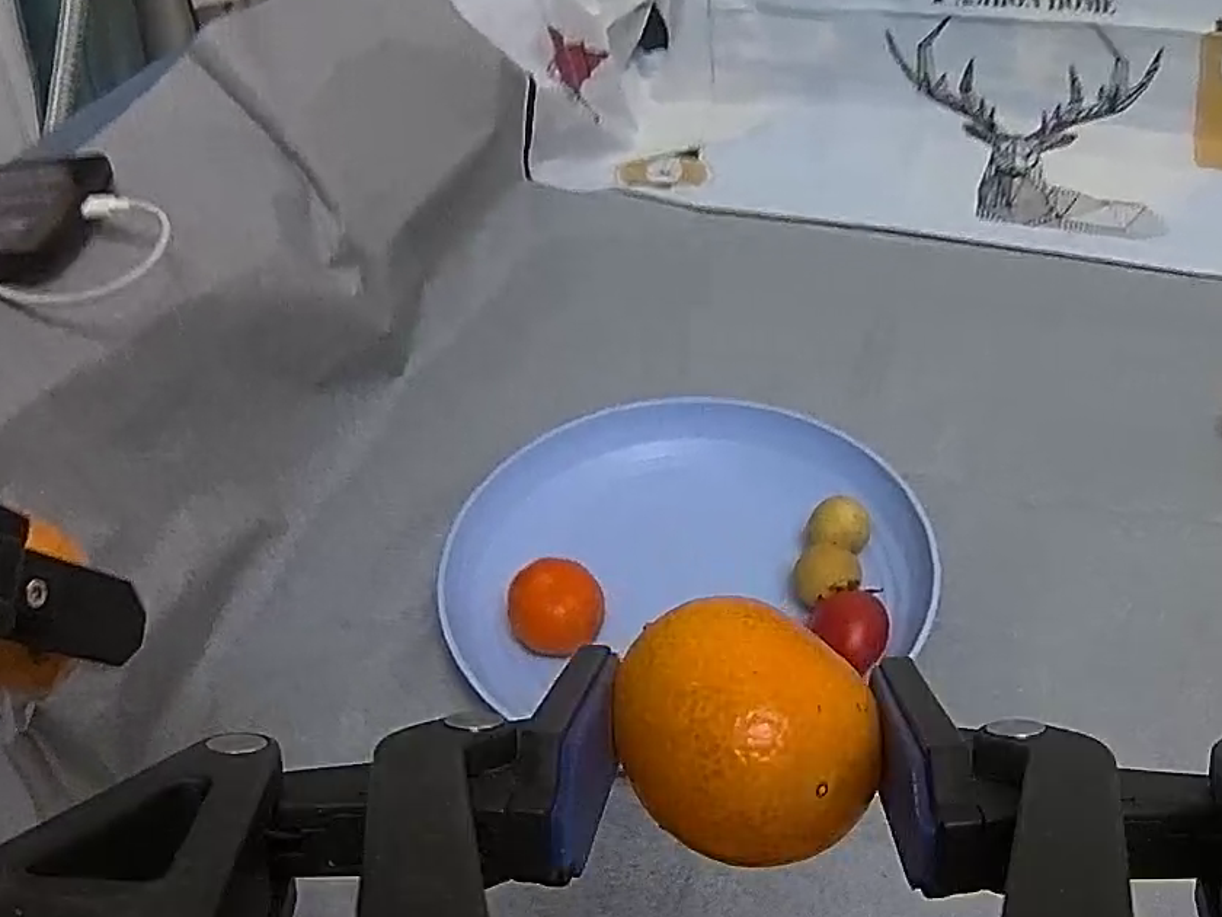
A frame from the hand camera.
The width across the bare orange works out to 3.3 cm.
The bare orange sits 11.4 cm from the camera.
